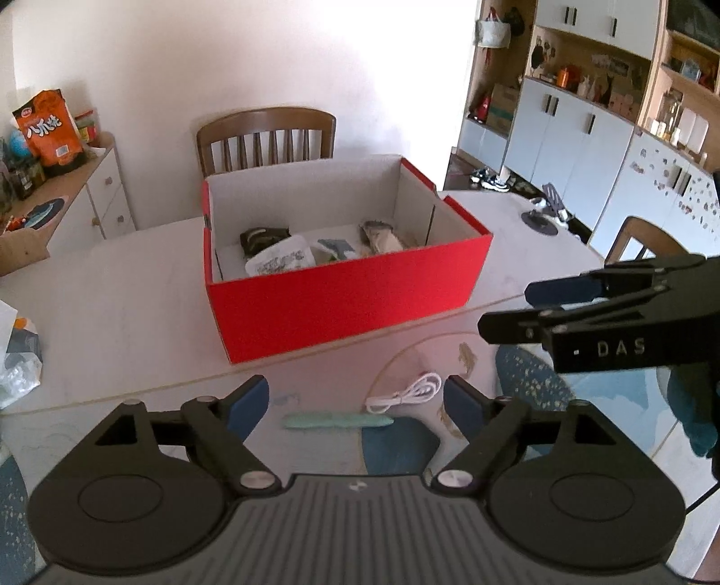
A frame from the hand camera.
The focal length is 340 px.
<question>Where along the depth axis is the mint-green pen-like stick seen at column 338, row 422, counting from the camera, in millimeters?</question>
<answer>That's 270 mm.</answer>
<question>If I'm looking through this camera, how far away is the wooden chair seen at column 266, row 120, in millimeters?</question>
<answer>Maybe 931 mm.</answer>
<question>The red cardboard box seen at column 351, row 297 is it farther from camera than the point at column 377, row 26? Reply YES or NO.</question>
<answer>NO</answer>
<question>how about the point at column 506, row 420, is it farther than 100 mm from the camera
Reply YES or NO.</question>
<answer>NO</answer>
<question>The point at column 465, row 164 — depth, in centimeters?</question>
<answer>That's 271.5 cm.</answer>
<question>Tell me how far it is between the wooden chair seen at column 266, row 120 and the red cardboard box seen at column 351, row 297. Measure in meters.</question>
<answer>Around 0.893 m.</answer>
